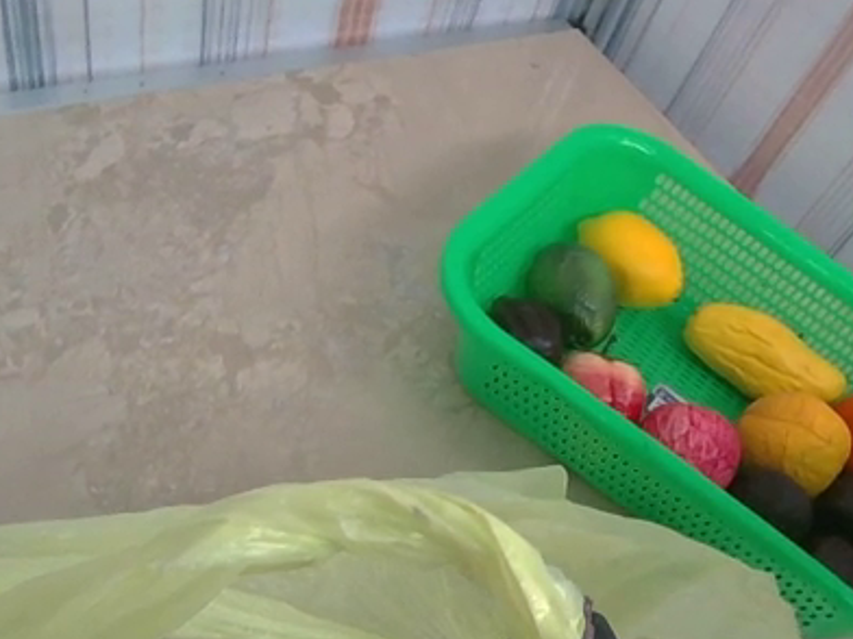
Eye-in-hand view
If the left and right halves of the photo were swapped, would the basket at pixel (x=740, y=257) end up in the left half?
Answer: yes
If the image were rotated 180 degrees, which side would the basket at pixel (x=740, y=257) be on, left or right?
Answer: left
